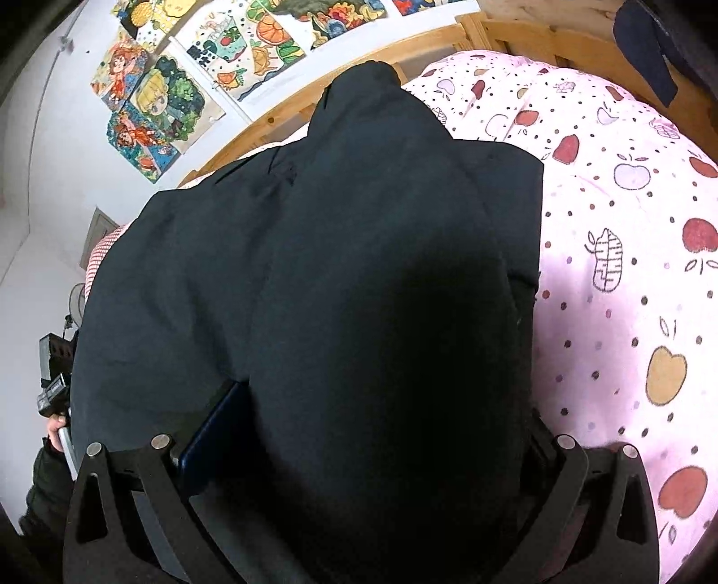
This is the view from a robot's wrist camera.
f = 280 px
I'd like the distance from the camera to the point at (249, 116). 666 millimeters
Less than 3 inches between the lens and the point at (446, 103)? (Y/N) N
